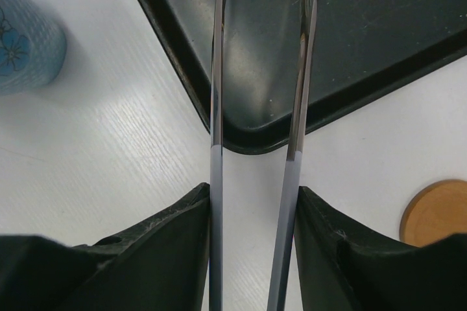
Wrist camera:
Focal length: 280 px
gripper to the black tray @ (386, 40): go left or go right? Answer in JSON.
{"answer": "right"}
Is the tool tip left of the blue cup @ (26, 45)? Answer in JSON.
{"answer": false}
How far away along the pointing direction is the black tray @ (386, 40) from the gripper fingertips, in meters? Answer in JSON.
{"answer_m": 0.128}
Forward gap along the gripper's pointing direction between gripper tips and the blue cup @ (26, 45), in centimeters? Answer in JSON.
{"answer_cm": 5.7}
